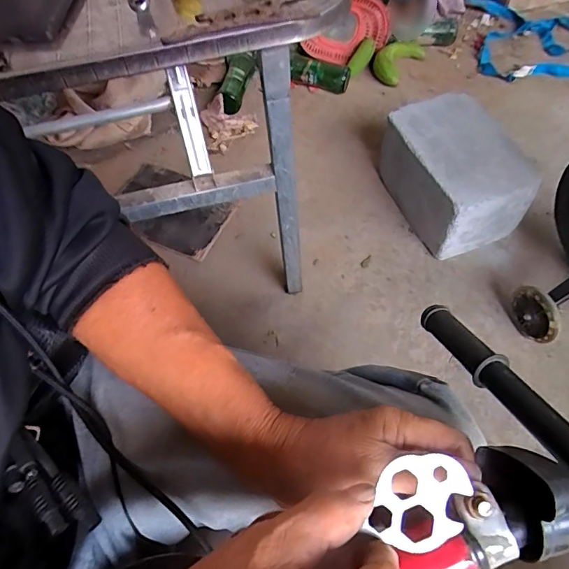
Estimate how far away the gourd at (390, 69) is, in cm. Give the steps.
Endpoints: (377, 80), (416, 41)
Physical size: about 15.2 cm
Size in the image = sqrt((416 - 377)^2 + (80 - 41)^2) = 55 px
Focal length: about 440 px
Depth = focal length * physical size / size in the image = 440 * 15.2 / 55 = 121.6 cm
